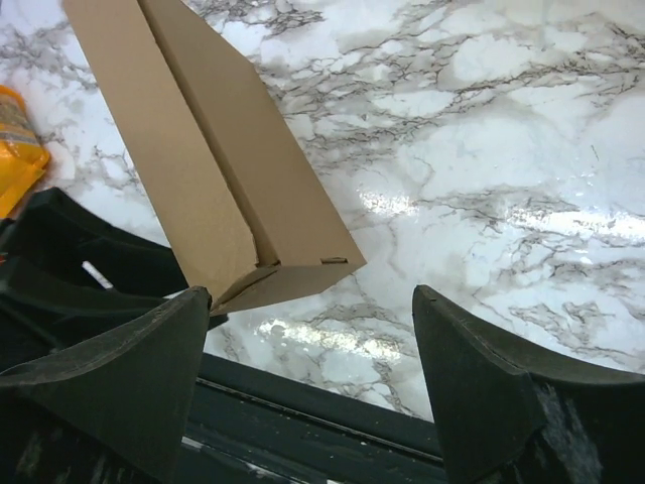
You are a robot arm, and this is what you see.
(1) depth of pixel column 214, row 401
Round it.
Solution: 44 cm
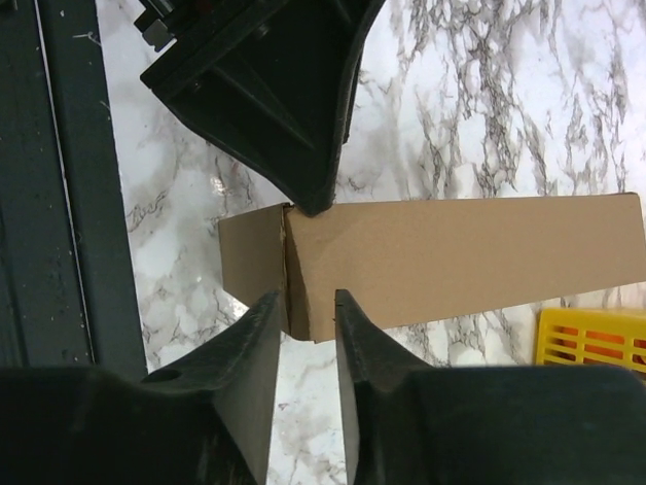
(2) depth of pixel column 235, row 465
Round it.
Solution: 7 cm
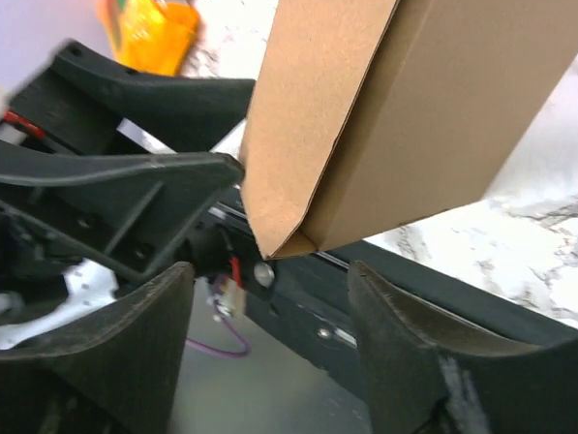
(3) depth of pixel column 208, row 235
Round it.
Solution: 47 cm
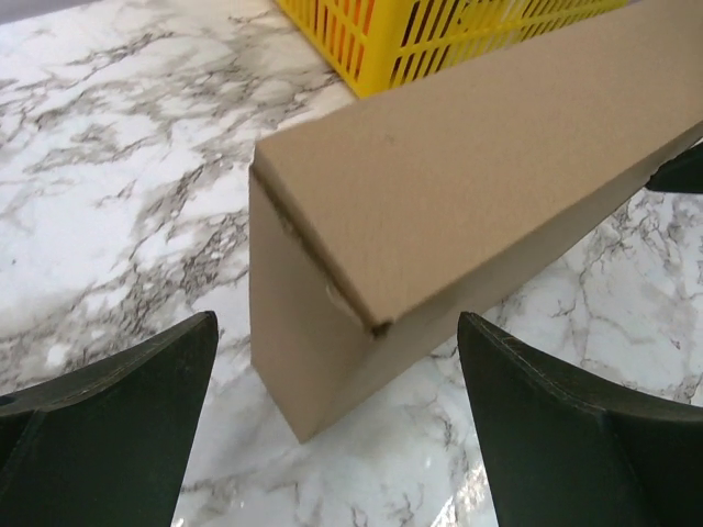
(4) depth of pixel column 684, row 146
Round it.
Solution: 20 cm
